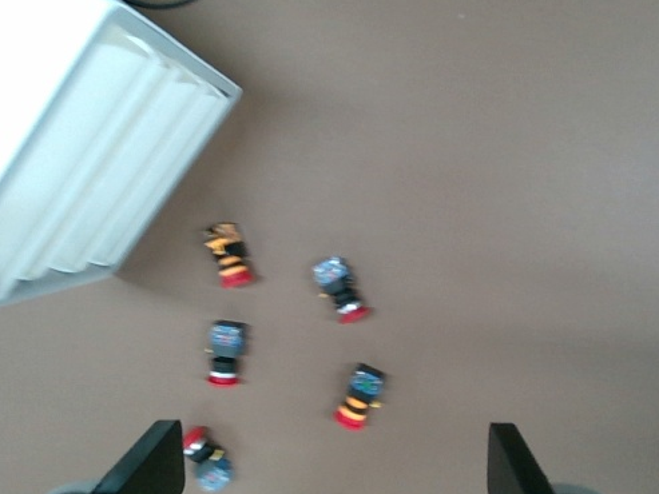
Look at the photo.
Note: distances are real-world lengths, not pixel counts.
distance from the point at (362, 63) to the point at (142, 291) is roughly 39.6 centimetres
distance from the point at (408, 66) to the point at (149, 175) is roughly 32.3 centimetres
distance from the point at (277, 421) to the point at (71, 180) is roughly 38.2 centimetres
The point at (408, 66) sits 61.1 centimetres from the camera.
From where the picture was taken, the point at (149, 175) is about 58.9 centimetres away.
